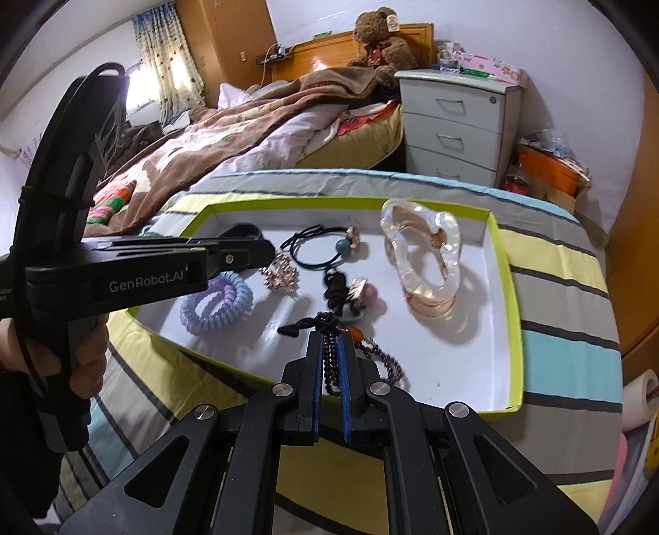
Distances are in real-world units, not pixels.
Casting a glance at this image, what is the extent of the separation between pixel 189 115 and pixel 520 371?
2.751 meters

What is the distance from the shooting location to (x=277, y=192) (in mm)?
297

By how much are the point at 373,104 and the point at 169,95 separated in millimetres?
2256

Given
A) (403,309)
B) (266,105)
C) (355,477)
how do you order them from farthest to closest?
(266,105) > (403,309) > (355,477)

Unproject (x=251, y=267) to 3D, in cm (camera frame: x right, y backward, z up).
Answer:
(-4.7, -15.4, 0.6)

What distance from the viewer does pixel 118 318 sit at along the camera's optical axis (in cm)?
21.0

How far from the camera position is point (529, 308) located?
0.140 m

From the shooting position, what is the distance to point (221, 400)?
0.142 metres

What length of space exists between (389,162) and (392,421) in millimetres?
1055

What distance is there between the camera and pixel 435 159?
2.704 ft

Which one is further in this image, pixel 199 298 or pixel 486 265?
pixel 199 298

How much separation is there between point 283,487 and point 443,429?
3.95 inches

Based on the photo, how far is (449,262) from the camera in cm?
13.9

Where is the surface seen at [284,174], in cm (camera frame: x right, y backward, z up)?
(-6.0, -33.0, 14.3)

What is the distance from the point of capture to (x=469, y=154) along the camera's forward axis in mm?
701

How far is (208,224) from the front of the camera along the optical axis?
0.252 metres

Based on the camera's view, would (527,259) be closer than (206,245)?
No

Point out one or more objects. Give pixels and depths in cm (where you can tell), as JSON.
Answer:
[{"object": "dark bead strand", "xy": [330, 362]}, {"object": "black charm", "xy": [335, 291], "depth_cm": 15.9}, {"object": "spiral hair tie", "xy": [216, 305]}, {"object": "bed", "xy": [247, 124]}]
